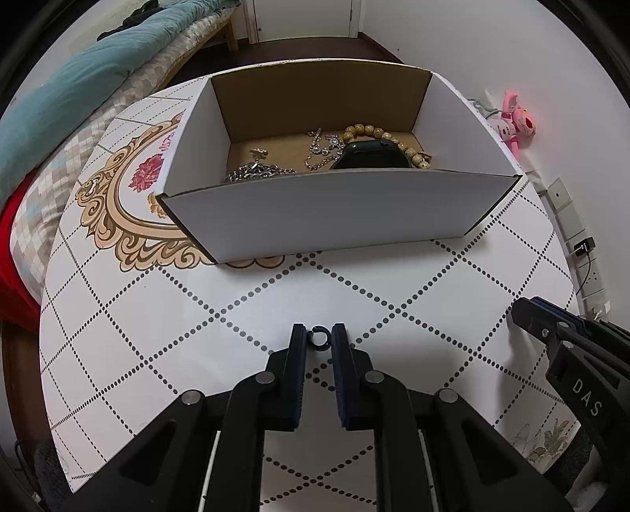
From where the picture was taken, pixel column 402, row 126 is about 188 millimetres away.
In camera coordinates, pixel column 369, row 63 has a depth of 129 millimetres.
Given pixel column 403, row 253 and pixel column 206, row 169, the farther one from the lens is pixel column 403, row 253.
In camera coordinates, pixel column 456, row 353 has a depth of 127 millimetres.
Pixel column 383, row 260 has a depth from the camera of 149 millimetres.
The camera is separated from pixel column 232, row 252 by 134 millimetres.
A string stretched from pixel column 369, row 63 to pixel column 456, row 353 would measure 211 millimetres.
